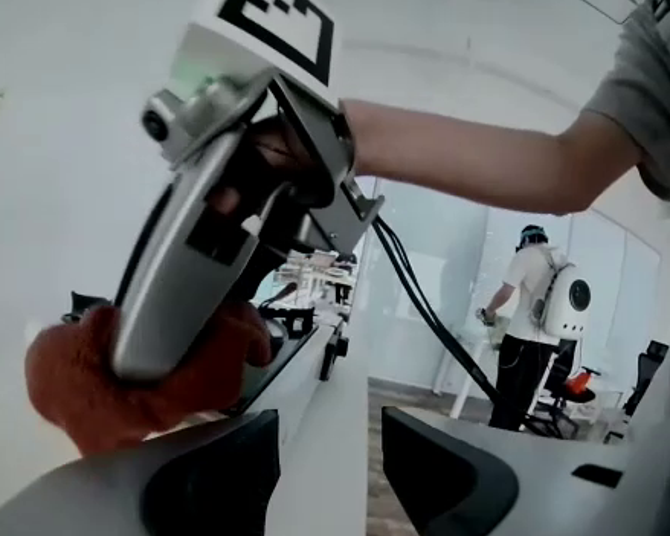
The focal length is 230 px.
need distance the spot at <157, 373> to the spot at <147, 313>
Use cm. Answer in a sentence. The straight-line distance between the spot at <157, 373> and the spot at <147, 313> is 3 cm.
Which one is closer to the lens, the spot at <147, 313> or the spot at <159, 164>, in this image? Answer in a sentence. Looking at the spot at <147, 313> and the spot at <159, 164>, what sits nearer the lens is the spot at <147, 313>.
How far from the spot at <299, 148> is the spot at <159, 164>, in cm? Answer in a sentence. The direct distance between the spot at <159, 164> and the spot at <299, 148> works out to 117 cm.
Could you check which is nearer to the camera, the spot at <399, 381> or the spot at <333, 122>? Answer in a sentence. Between the spot at <399, 381> and the spot at <333, 122>, the one closer to the camera is the spot at <333, 122>.
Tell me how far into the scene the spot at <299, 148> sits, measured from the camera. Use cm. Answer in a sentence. Measured from the camera, the spot at <299, 148> is 11 cm away.
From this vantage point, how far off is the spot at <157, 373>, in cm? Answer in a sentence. Looking through the camera, the spot at <157, 373> is about 9 cm away.
